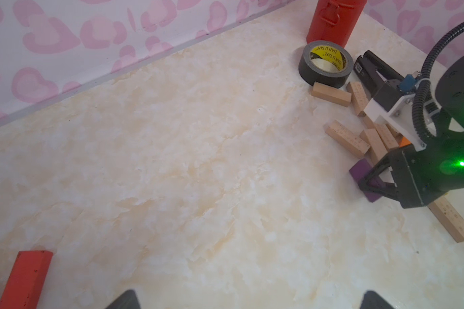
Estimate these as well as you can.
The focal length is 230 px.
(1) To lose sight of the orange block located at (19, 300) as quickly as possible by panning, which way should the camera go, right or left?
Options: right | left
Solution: right
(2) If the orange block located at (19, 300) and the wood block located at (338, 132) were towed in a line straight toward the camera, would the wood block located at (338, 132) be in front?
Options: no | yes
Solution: no
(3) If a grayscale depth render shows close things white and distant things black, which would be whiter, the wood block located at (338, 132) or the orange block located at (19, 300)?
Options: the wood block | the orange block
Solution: the orange block
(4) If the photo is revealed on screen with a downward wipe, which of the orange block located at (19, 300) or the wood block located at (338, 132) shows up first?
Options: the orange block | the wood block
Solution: the wood block
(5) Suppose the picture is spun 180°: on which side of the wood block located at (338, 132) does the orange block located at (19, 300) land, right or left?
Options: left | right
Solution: right
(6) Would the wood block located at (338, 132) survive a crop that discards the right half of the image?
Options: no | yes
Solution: no
